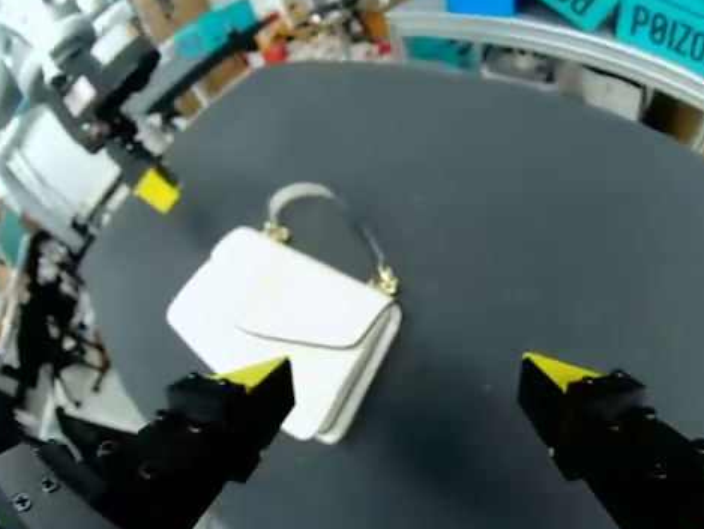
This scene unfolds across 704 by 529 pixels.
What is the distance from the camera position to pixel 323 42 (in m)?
2.319

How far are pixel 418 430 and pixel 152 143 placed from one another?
2.821 metres

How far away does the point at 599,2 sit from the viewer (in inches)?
14.01

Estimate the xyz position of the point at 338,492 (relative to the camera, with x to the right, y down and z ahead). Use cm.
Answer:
(-2.0, 19.3, 22.2)

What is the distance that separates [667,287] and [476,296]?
20.1 cm

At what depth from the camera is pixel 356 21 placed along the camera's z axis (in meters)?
1.943

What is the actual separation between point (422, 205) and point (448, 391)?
0.633 feet

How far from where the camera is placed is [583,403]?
0.057 metres

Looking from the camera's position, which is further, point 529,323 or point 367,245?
point 367,245

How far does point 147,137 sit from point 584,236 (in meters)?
2.858

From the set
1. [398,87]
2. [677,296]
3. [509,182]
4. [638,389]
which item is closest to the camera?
[638,389]

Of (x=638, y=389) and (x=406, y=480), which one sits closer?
(x=638, y=389)

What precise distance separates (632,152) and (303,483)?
524 mm

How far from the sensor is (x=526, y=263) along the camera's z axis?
0.861ft

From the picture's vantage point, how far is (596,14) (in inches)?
15.23

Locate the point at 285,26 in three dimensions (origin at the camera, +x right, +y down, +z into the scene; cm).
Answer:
(-85.5, -256.4, 275.5)

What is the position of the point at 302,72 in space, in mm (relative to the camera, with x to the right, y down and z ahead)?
(-125, -415, 608)

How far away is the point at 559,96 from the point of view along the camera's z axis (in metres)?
0.352

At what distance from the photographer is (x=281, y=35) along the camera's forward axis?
2734 mm

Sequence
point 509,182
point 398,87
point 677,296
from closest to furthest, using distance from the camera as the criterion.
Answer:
point 677,296 → point 509,182 → point 398,87

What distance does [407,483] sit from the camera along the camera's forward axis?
209 mm

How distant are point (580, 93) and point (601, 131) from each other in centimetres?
90.9
